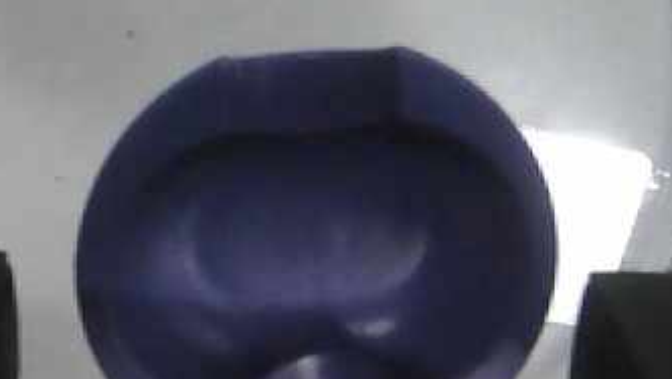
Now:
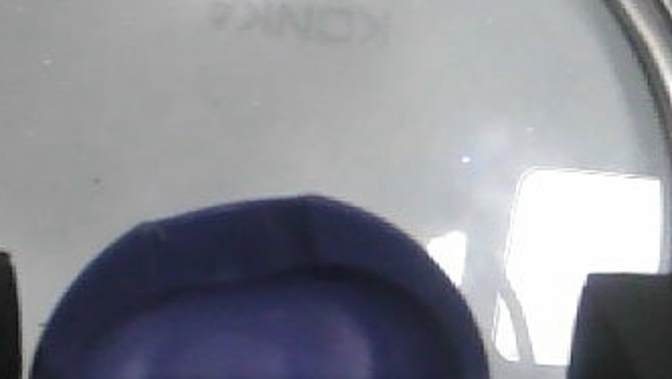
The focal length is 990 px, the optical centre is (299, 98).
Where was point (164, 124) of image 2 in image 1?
out of view
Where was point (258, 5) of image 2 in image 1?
out of view
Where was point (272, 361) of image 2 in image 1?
[331, 222]
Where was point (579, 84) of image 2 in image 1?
out of view
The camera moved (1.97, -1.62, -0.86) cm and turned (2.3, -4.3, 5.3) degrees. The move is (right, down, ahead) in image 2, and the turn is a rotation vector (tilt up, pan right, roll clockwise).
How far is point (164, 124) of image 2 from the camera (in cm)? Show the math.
In image 1: out of view, so can't triangulate
Depth ≈ 18.3 cm
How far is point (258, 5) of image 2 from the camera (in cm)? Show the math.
In image 1: out of view, so can't triangulate
Depth ≈ 18.0 cm
